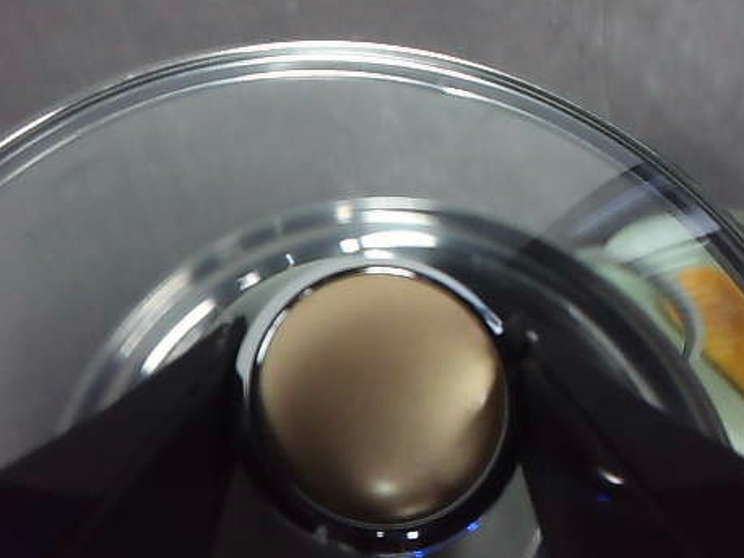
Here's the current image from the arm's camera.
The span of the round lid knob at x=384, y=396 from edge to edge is 3.5 centimetres.
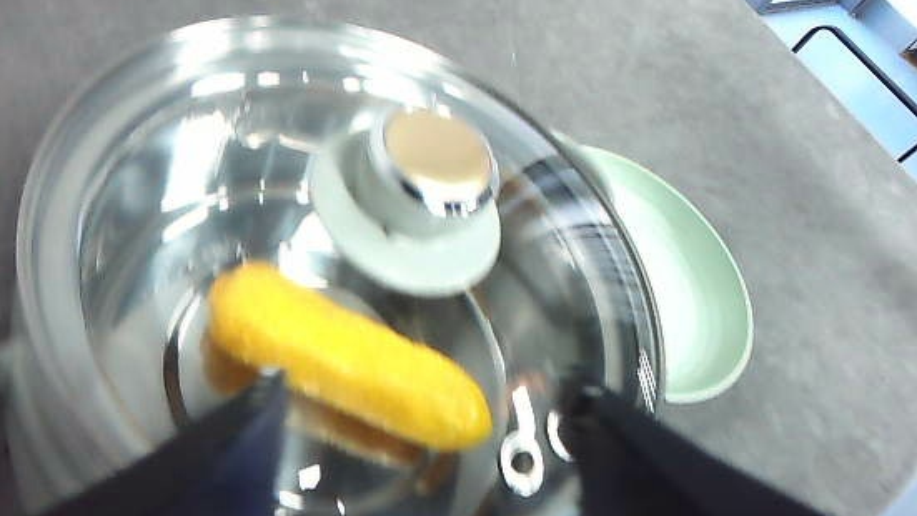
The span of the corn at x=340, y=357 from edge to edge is 4.0 centimetres.
